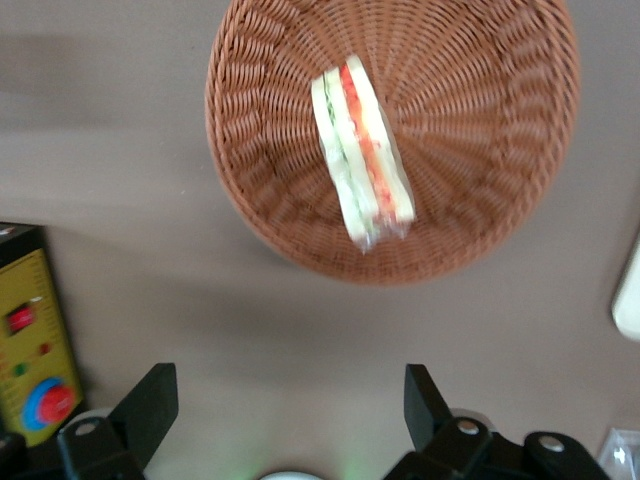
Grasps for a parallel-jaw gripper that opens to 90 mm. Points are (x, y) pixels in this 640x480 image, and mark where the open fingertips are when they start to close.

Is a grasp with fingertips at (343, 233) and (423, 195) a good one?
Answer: Yes

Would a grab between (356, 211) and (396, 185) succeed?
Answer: No

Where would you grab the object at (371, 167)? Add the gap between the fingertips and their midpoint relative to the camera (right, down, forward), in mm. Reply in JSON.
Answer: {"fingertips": [[334, 224], [420, 171]], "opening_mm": 76, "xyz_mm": [40, -35, 295]}

